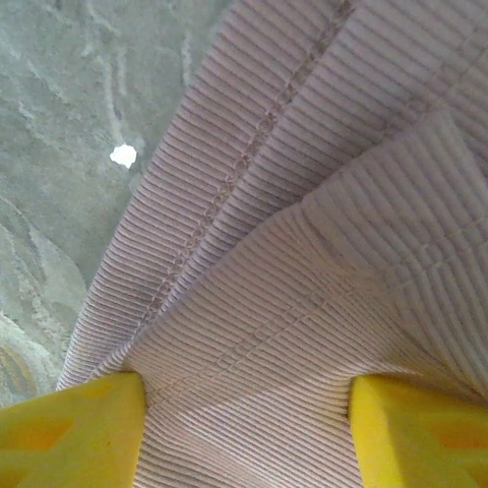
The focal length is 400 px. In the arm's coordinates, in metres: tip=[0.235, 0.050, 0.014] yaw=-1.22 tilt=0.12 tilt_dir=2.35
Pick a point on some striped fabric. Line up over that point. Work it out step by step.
Striped fabric: at (343, 216)
Going straight down, the gripper lands at: (246, 394)
Error right in the image ≈ 0.016 m
Error up in the image ≈ 0.047 m
Image right, in the arm's axes = (cos(yaw), sin(yaw)) = (cos(-1.22), sin(-1.22)) = (0.344, -0.939)
Image up, in the arm's axes = (-sin(yaw), cos(yaw)) = (0.939, 0.344)
Move = error right · image right + error up · image up = 0.016 · (0.344, -0.939) + 0.047 · (0.939, 0.344) = (0.050, 0.001) m
Goal = tip + move = (0.235, 0.050) + (0.050, 0.001) = (0.285, 0.051) m
Distance to move = √(0.050² + 0.001²) = 0.050 m
Lined up already (within 0.02 m)? 0.050 ≥ 0.02, so no
